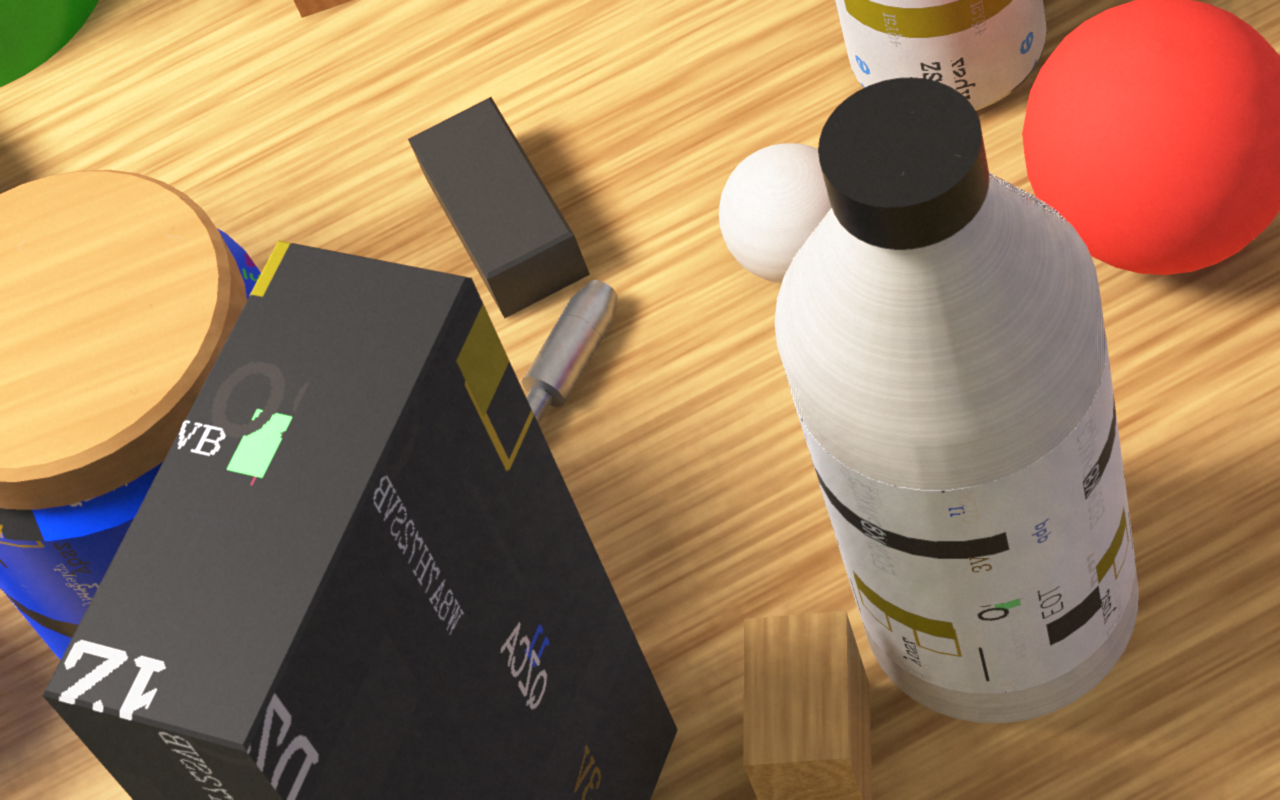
Q1. What is the distance between the camera and point (202, 684) in inches?
A1. ~17.6 inches

Q2. From the viewpoint of this shot, is the ball @ (773, 207) under 12 inches away? Yes or no?
A2. No

Q3. How far into the scene is the bottle @ (959, 413), counting from the camera in inches?
A3. ~20.3 inches

Q4. Give me the depth of the plug @ (569, 347). (Unit: inches)
A4. ~27.0 inches

Q5. Between point (543, 186) and the bottle @ (959, 413), what's the distance in inches?
A5. ~8.6 inches

